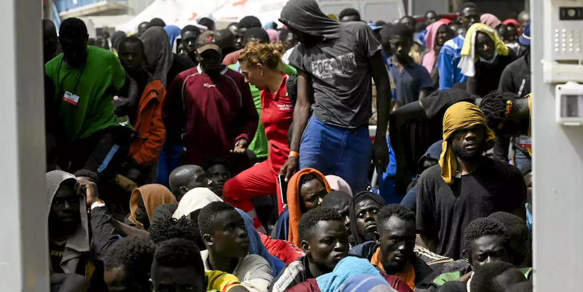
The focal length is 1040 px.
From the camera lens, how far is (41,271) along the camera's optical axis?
328 cm

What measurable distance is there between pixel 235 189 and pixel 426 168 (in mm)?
1471

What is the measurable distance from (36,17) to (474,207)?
378 cm

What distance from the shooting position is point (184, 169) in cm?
811

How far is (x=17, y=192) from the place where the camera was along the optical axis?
316cm

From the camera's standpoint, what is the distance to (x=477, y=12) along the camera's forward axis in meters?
16.0

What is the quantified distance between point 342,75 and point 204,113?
199 centimetres

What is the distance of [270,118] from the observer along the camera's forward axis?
27.1 feet

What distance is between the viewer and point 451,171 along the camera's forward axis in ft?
21.5

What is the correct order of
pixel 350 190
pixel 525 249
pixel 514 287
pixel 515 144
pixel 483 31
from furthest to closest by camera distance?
pixel 483 31
pixel 515 144
pixel 350 190
pixel 525 249
pixel 514 287

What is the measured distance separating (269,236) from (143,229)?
3.27 ft

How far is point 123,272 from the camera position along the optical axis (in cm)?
503

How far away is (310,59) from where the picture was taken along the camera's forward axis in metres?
7.37

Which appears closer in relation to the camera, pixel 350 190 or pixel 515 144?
pixel 350 190

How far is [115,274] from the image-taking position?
201 inches

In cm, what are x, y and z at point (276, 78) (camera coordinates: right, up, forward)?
(-12, 53, 820)

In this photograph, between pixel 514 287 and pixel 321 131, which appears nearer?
pixel 514 287

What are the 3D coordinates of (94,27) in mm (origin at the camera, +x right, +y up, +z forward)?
(-7153, 4281, 37860)

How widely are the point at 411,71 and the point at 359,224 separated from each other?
544 cm

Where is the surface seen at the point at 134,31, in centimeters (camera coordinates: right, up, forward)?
(-402, 293, 2676)

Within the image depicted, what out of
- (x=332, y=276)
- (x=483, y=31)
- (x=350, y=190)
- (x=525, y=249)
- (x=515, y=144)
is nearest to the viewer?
(x=332, y=276)

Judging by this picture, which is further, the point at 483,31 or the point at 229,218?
the point at 483,31

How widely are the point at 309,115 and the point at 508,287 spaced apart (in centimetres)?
339
